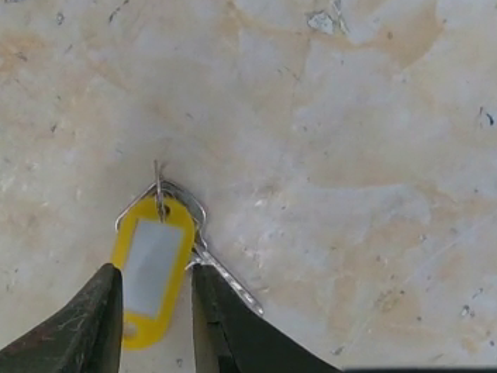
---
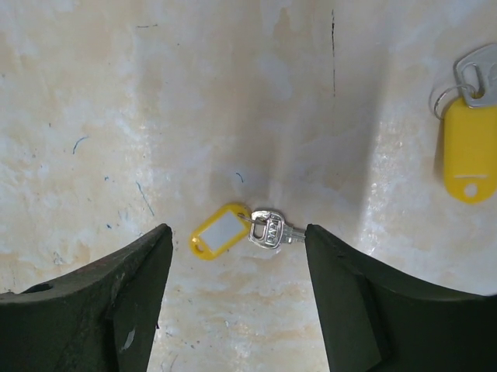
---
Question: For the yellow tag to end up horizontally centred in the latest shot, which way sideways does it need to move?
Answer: Left

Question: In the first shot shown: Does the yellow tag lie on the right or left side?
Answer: Left

